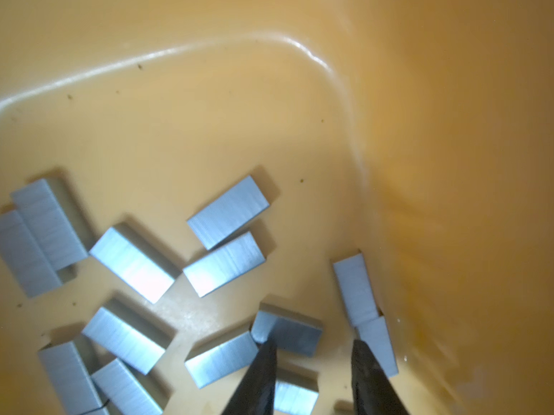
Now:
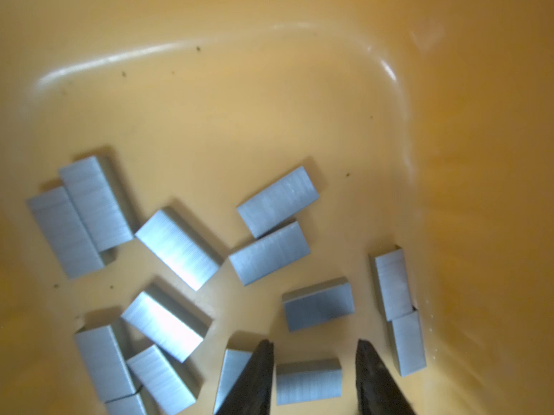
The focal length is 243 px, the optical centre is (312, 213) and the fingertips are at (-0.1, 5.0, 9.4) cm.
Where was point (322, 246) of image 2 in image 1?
[279, 254]
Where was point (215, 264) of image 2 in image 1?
[170, 277]
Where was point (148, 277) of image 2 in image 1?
[108, 293]
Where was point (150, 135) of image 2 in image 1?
[99, 154]
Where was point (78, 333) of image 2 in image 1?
[42, 350]
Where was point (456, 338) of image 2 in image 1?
[425, 342]
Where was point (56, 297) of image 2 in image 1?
[20, 316]
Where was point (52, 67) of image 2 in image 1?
[0, 96]
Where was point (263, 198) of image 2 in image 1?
[213, 210]
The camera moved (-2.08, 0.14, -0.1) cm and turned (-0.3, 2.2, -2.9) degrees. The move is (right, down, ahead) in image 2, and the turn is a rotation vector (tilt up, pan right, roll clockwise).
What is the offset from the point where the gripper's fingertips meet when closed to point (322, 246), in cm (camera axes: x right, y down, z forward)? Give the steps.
Match in image 1: (279, 254)
Lens distortion: small
Without the rotation = (279, 254) rotated by (0.3, -2.2, 2.9) degrees = (267, 251)
Disparity in x = 267 - 322 = -55 px
Pixels from centre = 267 - 312 = -45 px
Depth = (focal length * move right - pixels from centre * move ahead) / disparity = (243 * (-2.08) - (-45) * (-0.1)) / (-55) = (-505.44 - 4.5) / (-55) = -509.94 / (-55) = 9.3 cm
Right of the camera = (x - centre x) * depth / focal length = (322 - 312) * 9.3 / 243 = 0.4 cm
Down from the camera = (y - centre y) * depth / focal length = (246 - 213) * 9.3 / 243 = 1.3 cm
From the fingertips = (right, down, depth) - fingertips = (0.4, 1.3, 9.3) - (-0.1, 5.0, 9.4) = (0.5, -3.7, -0.1) cm
Between the fingers? no
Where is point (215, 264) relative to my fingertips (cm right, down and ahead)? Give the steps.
Match in image 1: (170, 277)
Lens distortion: small
Without the rotation = (170, 277) rotated by (0.3, -2.2, 2.9) degrees = (154, 269)
Disparity in x = 154 - 215 = -61 px
Pixels from centre = 154 - 312 = -158 px
Depth = (focal length * move right - pixels from centre * move ahead) / disparity = (243 * (-2.08) - (-158) * (-0.1)) / (-61) = (-505.44 - 15.8) / (-61) = -521.24 / (-61) = 8.5 cm
Right of the camera = (x - centre x) * depth / focal length = (215 - 312) * 8.5 / 243 = -3.4 cm
Down from the camera = (y - centre y) * depth / focal length = (264 - 213) * 8.5 / 243 = 1.8 cm
From the fingertips = (right, down, depth) - fingertips = (-3.4, 1.8, 8.5) - (-0.1, 5.0, 9.4) = (-3.3, -3.2, -0.9) cm
Between the fingers? no
